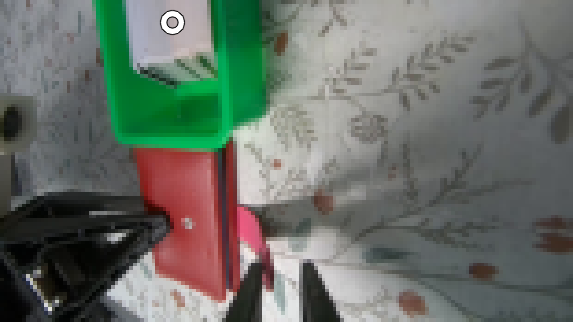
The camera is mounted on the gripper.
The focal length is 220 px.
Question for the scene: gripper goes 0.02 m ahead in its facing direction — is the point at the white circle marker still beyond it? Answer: Yes
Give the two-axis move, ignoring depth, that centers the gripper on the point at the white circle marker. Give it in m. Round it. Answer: Left: 0.04 m, up: 0.09 m
